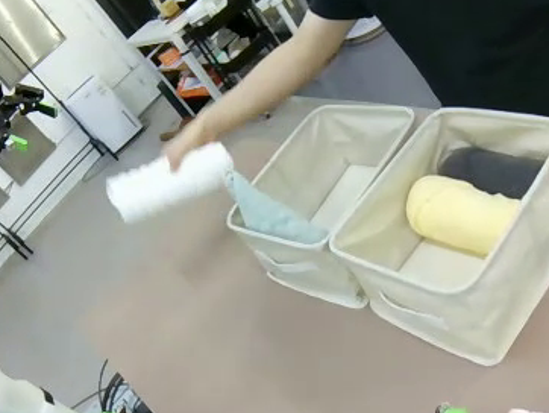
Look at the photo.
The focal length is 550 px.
distance from camera to the surface at (399, 189)	750 millimeters
farther of the surface at (216, 217) and the surface at (419, 137)	the surface at (216, 217)
straight-line distance the surface at (419, 137) to the surface at (6, 226)	3923 millimeters
depth to the surface at (434, 245)	778 millimeters
d(the surface at (56, 90), the surface at (399, 189))	3882 millimeters
distance from the surface at (91, 37) to the surface at (216, 217)	3525 millimeters
the surface at (6, 226) distance from viewpoint	3947 millimeters
range to the surface at (91, 37)	4110 millimeters
